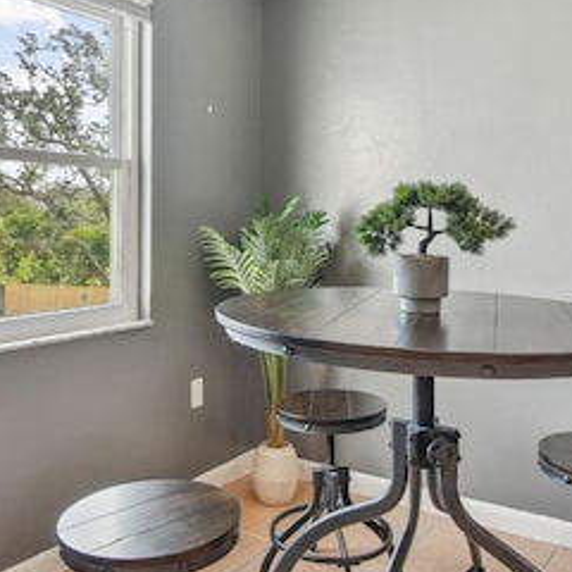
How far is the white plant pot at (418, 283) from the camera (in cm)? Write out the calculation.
Edge pixels: (421, 253), (421, 315)
Actual span ~ 14.7 cm
Span in the image = 315 - 253 = 62 px
Focal length ~ 660 px
Distance from the camera = focal length * actual span / span in the image = 660 * 14.7 / 62 = 156.5 cm
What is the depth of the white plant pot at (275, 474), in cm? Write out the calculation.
Edge pixels: (267, 442), (267, 506)
Actual span ~ 27.5 cm
Span in the image = 506 - 442 = 64 px
Distance from the camera = focal length * actual span / span in the image = 660 * 27.5 / 64 = 283.6 cm
